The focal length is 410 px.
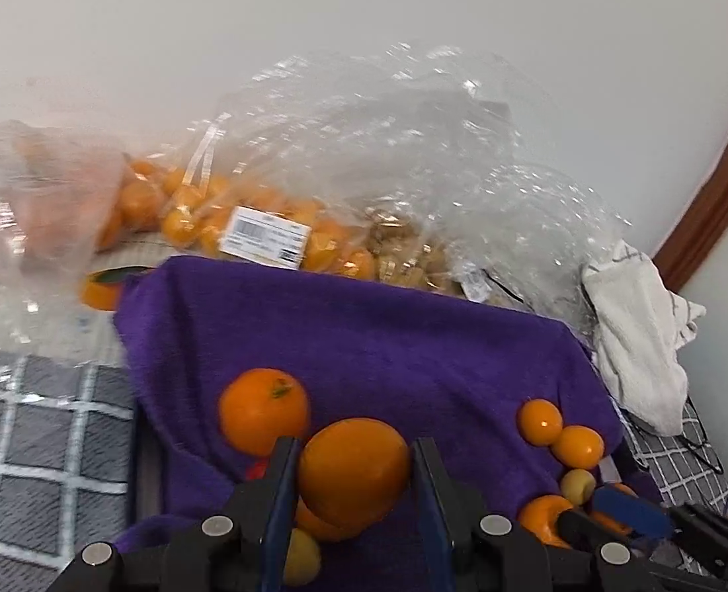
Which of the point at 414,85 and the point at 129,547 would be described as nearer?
the point at 129,547

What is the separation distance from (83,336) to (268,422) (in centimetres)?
12.5

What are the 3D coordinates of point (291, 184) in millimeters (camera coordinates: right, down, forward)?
(-57, -89, 310)

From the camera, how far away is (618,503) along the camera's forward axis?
0.18m

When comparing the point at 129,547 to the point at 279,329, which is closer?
the point at 129,547

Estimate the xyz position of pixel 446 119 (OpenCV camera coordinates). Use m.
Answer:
(0.077, -0.166, 0.349)

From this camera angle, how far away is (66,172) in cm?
20.6

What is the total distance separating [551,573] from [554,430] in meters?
0.21

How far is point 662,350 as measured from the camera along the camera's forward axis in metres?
0.32

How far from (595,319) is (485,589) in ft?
1.42

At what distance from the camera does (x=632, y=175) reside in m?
0.46

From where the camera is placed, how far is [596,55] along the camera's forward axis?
1.100ft

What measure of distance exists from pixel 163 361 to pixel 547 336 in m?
0.29

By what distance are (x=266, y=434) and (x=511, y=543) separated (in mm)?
125

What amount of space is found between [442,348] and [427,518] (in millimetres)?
213

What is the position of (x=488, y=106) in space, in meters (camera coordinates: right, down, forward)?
(0.122, -0.191, 0.360)

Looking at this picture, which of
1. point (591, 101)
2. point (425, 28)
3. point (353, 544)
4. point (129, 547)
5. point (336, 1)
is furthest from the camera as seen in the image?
point (591, 101)

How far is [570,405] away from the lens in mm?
295

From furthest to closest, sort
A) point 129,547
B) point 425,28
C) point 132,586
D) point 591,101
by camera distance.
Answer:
point 591,101, point 425,28, point 129,547, point 132,586

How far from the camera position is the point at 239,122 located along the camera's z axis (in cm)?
28.2

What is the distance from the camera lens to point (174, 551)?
0.196ft

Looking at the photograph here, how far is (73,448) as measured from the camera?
14.3cm

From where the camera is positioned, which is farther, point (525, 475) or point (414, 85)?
point (414, 85)
